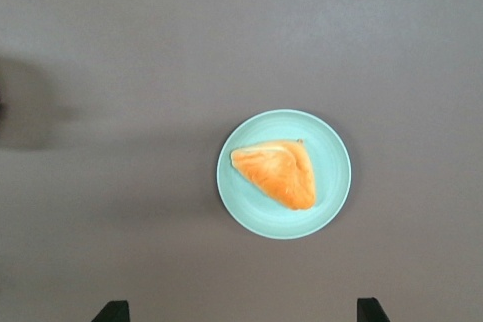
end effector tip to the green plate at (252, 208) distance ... 44.1 cm
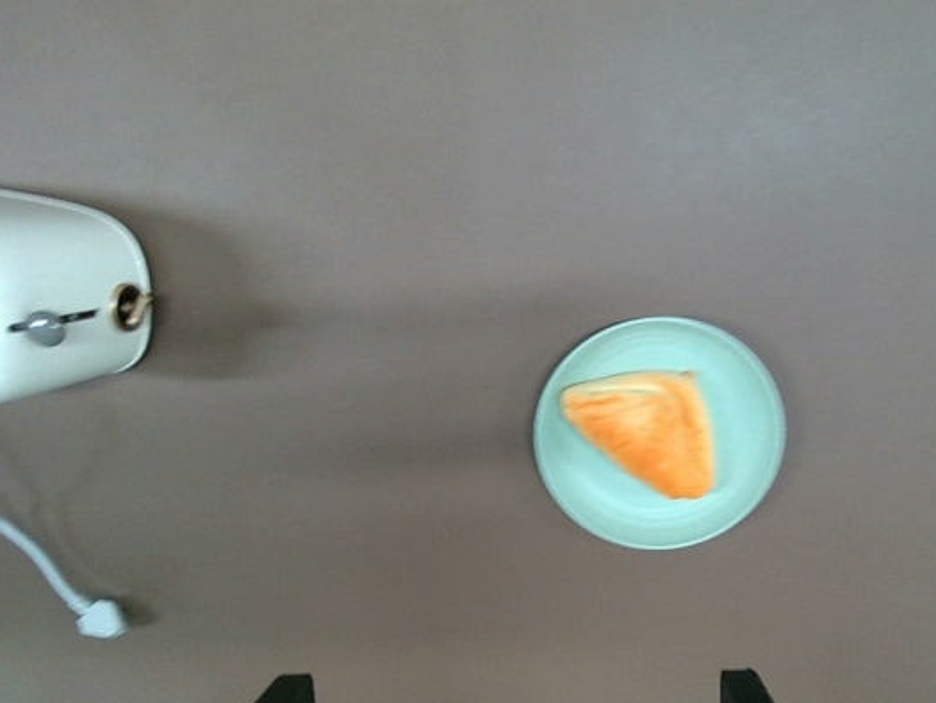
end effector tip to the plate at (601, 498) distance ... 43.8 cm
